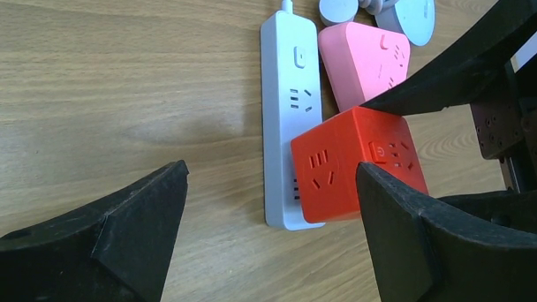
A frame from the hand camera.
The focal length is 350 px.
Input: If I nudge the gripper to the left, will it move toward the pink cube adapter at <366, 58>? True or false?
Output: false
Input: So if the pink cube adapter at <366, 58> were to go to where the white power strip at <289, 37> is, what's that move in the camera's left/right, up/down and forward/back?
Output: left: 6.9cm, up: 1.1cm, back: 2.9cm
